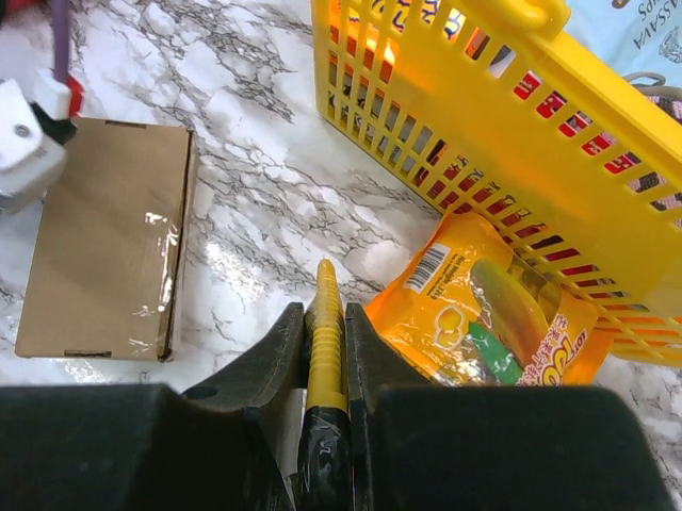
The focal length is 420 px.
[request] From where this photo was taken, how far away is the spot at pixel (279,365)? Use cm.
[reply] 9.1 cm
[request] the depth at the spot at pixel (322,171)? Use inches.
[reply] 15.6 in
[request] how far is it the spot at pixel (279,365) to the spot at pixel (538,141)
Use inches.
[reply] 8.3 in
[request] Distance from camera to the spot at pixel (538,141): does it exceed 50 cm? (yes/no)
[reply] no
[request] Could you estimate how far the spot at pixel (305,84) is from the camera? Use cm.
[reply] 41.7 cm
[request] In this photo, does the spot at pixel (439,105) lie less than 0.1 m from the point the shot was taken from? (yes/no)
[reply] no
